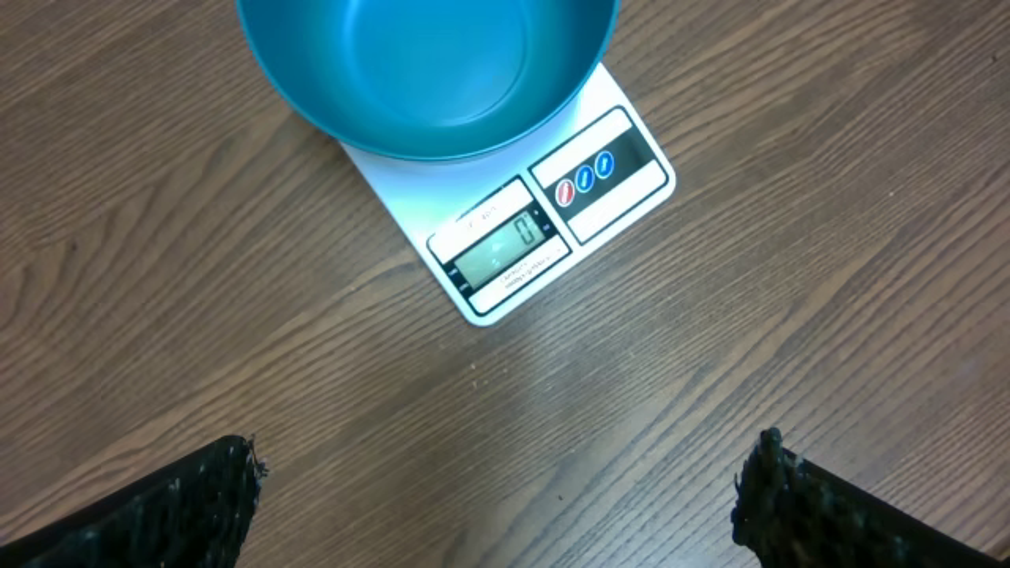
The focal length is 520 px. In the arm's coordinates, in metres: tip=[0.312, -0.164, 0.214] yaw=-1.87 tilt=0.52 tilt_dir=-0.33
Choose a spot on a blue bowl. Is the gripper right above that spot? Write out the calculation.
Blue bowl: at (426, 79)
Where the gripper would land: (498, 362)
Gap right in the picture ≈ -0.043 m
Gap up in the picture ≈ 0.163 m
Picture right, in the arm's axes = (cos(yaw), sin(yaw)) = (cos(-1.87), sin(-1.87)) = (-0.295, -0.956)
Picture up, in the arm's axes = (-sin(yaw), cos(yaw)) = (0.956, -0.295)
Move = gap right × picture right + gap up × picture up = -0.043 × (-0.295, -0.956) + 0.163 × (0.956, -0.295) = (0.169, -0.007) m
Target = tip + move = (0.312, -0.164) + (0.169, -0.007) = (0.481, -0.171) m
Distance to move = √(0.169² + (-0.007)²) = 0.169 m
Lined up (within 0.02 m)? 0.169 ≥ 0.02, so no
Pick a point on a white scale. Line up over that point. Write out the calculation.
White scale: at (507, 213)
Where the gripper would land: (498, 362)
Gap right in the picture ≈ 0.004 m
Gap up in the picture ≈ 0.088 m
Picture right, in the arm's axes = (cos(yaw), sin(yaw)) = (cos(-1.87), sin(-1.87)) = (-0.295, -0.956)
Picture up, in the arm's axes = (-sin(yaw), cos(yaw)) = (0.956, -0.295)
Move = gap right × picture right + gap up × picture up = 0.004 × (-0.295, -0.956) + 0.088 × (0.956, -0.295) = (0.083, -0.030) m
Target = tip + move = (0.312, -0.164) + (0.083, -0.030) = (0.395, -0.194) m
Distance to move = √(0.083² + (-0.030)²) = 0.088 m
Lined up to begin with (within 0.02 m)? 0.088 ≥ 0.02, so no
